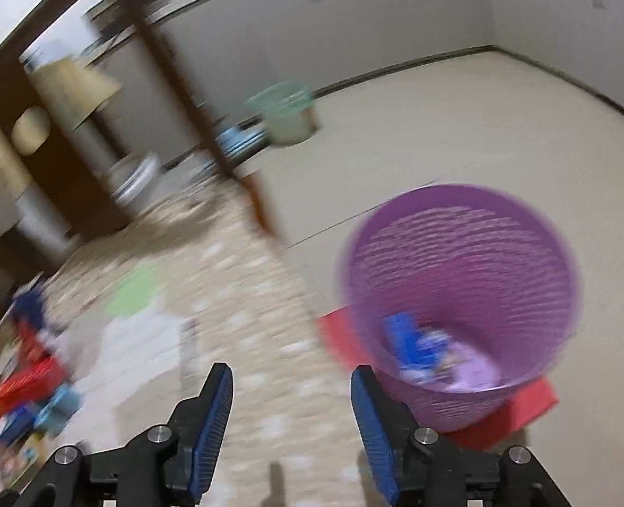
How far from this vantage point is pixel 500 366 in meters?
0.38

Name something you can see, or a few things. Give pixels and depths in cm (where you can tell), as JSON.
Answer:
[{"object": "green bin", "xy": [286, 112], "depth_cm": 119.5}, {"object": "purple mesh basket", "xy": [461, 293]}, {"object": "red stool", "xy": [529, 399], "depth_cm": 35.6}]

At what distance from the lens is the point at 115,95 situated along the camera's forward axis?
3.112 feet

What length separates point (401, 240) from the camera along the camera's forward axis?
347 mm

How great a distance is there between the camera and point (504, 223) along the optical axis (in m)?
0.30

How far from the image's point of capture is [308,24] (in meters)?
1.30

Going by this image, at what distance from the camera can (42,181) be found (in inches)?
11.76

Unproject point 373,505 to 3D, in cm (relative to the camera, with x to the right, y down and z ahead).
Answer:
(3.7, 13.6, 13.8)

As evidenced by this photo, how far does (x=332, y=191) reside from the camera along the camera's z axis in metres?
1.04

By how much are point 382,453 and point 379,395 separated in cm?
2.2

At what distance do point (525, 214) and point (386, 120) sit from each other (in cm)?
110.9

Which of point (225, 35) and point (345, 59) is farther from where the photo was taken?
point (345, 59)

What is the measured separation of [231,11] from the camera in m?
1.14

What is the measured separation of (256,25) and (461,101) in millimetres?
973

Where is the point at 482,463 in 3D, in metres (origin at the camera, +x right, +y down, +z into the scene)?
(0.044, 0.051, 0.061)

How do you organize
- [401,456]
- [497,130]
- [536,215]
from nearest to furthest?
1. [401,456]
2. [536,215]
3. [497,130]

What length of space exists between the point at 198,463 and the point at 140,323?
0.884 feet

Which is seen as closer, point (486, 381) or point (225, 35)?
point (486, 381)
